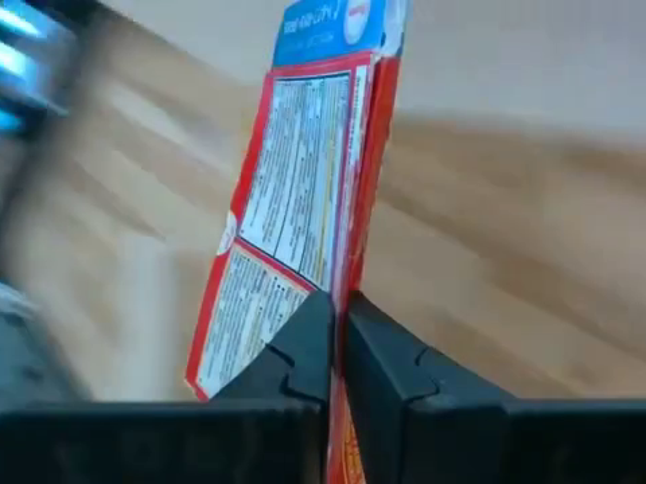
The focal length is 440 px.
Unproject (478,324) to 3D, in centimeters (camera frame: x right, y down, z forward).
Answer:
(9.1, 4.8, 26.0)

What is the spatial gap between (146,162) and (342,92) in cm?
36.4

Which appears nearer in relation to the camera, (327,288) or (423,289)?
(327,288)

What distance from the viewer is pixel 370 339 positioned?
7.9cm

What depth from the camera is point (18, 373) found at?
0.480 metres

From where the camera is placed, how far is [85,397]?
16.44 inches

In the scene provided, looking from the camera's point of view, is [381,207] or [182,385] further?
[182,385]

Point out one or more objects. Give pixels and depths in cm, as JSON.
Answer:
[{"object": "red-white-blue box", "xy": [299, 202], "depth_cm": 12.8}]

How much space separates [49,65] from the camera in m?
0.545

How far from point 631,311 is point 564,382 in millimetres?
49

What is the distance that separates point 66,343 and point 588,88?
1.643 ft

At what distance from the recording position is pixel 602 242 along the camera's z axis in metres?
0.238

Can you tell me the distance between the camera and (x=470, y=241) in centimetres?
27.0

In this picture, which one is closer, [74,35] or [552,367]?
[552,367]

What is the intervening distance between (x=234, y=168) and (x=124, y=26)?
26.4 centimetres

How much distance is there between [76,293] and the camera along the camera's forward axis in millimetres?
451

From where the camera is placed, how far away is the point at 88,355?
16.79 inches

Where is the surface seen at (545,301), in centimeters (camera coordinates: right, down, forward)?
(12.2, 3.3, 24.6)
